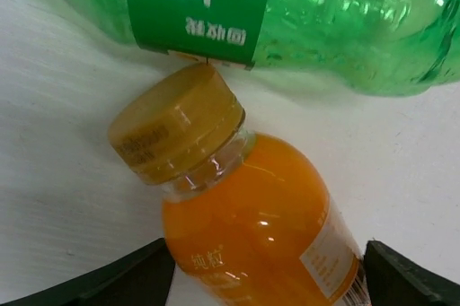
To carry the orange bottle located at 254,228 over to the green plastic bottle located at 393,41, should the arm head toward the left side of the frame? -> no
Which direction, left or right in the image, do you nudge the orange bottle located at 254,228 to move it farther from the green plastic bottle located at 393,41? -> left
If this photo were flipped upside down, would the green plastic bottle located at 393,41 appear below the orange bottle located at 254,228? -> yes
